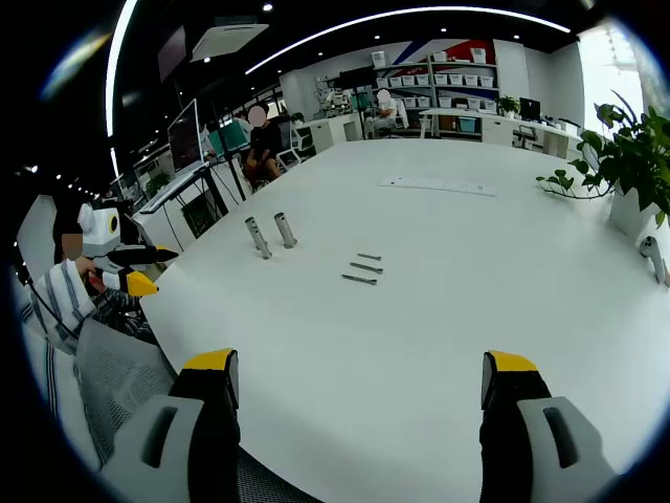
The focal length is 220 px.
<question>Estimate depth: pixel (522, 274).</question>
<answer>24.1 centimetres</answer>
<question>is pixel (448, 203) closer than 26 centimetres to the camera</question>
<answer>nope</answer>
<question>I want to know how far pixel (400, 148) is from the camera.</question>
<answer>81.4 centimetres</answer>
